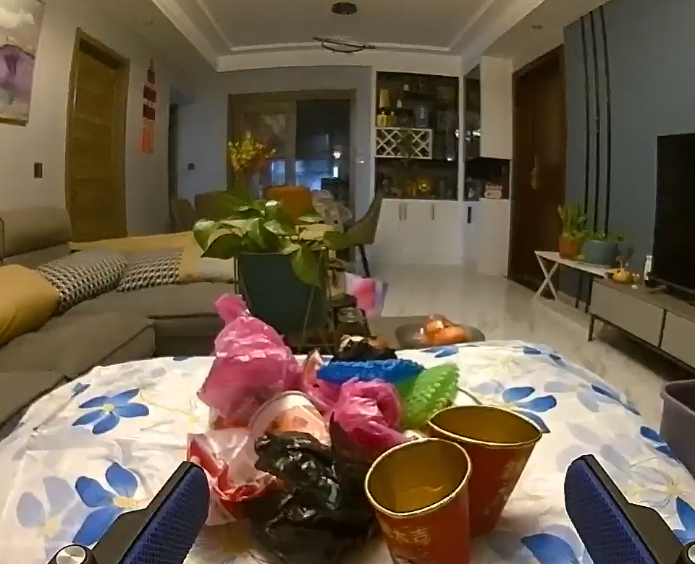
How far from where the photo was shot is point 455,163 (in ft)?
16.64

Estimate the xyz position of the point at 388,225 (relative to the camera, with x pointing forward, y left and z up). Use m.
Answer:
(5.197, -0.475, 0.677)

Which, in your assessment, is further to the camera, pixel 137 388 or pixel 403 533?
pixel 137 388

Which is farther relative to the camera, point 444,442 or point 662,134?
point 662,134

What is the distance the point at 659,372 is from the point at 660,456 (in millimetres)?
1980

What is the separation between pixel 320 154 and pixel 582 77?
10.159 feet

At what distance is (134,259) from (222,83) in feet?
11.54

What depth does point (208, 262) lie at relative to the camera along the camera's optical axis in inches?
84.59

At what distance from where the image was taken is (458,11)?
3502 mm

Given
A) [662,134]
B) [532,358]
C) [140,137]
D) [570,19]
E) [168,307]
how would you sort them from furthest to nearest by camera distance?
[140,137], [570,19], [662,134], [168,307], [532,358]

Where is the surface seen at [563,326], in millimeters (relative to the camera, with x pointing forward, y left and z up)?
(2657, -1419, -264)

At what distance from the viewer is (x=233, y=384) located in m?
0.34

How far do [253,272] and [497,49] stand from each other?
4309 millimetres

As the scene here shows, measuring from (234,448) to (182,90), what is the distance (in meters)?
5.27

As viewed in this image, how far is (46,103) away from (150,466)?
2.75m

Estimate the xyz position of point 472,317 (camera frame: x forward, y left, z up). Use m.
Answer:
(2.940, -0.854, -0.231)

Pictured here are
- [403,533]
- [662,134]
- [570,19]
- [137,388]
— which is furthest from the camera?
[570,19]

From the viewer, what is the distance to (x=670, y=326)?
5.304 feet

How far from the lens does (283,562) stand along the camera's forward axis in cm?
24.5

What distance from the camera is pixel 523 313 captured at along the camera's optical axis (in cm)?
298.5

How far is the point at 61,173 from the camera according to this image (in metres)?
2.38

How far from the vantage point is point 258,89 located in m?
4.93

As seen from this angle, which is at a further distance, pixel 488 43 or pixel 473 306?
pixel 488 43
